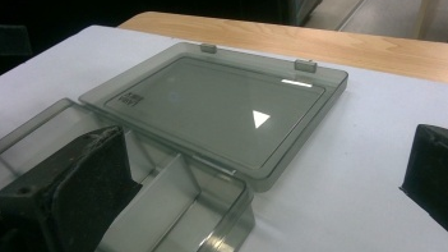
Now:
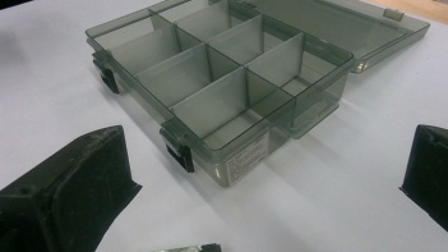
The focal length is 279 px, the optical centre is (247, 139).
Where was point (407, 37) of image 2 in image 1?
[326, 101]
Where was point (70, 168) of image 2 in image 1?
on the gripper
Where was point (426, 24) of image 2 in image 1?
[344, 75]
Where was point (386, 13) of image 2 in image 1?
[297, 66]
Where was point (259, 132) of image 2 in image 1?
out of view
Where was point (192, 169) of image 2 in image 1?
out of view
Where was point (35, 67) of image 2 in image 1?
out of view
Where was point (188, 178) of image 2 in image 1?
out of view
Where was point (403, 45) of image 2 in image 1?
[323, 112]
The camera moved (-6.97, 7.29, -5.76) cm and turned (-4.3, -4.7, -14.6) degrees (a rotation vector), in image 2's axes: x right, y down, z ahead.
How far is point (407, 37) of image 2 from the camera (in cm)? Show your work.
In image 1: (326, 101)
Lens distortion: small
Without the rotation = (326, 101) rotated by (4.3, 4.7, 14.6) degrees = (362, 103)
Shift in y = 103 - 37 = 66 px
Pixels from centre = 103 - 139 = -36 px
Depth = (focal length · move down - pixels from centre · move ahead) / shift = (279 · 7.29 - (-36) · (-5.76)) / 66 = (2033.91 - 207.36) / 66 = 1826.55 / 66 = 27.7 cm
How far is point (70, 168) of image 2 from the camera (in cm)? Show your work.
In image 1: it moves with the camera, so can't triangulate
Depth by eye ≈ 6.2 cm
